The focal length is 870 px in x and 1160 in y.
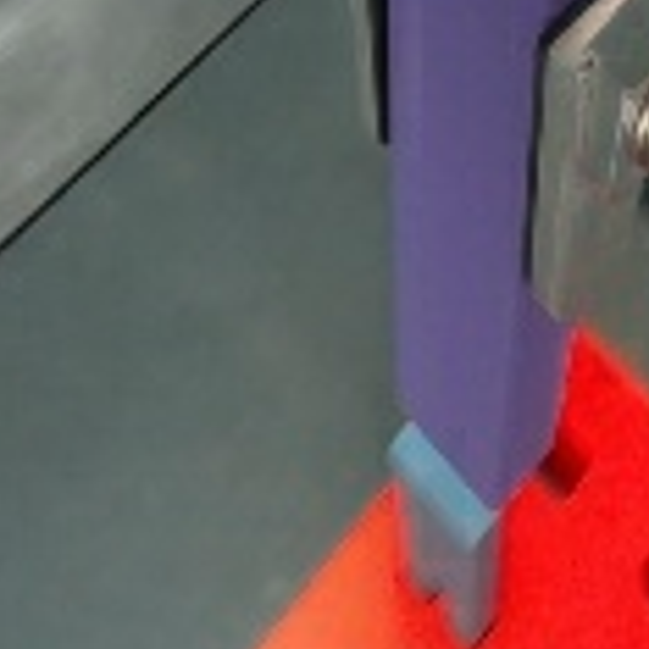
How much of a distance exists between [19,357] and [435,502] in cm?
30.8

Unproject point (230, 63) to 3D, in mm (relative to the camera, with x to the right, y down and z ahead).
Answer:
(-59, -127, 578)

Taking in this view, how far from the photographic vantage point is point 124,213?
543 mm

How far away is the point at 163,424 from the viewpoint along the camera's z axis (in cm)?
48.6

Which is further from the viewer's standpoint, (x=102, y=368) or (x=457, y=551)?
(x=102, y=368)

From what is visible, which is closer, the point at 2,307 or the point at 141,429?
the point at 141,429

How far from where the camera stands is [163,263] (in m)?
0.526

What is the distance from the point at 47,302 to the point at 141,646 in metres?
0.169

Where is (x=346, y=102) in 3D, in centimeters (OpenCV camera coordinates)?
(1.5, -10.5, 55.2)

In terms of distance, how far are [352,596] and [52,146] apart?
293 mm

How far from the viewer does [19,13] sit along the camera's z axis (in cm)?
53.7

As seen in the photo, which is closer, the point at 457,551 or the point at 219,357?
the point at 457,551

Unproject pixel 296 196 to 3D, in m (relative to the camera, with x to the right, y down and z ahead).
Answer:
(-0.015, -0.058, 0.530)

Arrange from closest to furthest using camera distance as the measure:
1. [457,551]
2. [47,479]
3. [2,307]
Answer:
1. [457,551]
2. [47,479]
3. [2,307]

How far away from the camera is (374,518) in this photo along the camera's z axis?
39.5 cm

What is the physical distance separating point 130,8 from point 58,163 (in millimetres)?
85

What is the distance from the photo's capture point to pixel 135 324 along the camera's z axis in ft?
1.681

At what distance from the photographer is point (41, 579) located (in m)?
0.463

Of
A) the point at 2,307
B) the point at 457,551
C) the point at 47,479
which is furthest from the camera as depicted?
the point at 2,307

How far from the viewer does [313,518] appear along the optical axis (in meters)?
0.453

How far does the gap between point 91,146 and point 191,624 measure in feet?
0.776

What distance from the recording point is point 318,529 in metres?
0.449

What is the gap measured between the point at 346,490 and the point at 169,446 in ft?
0.324
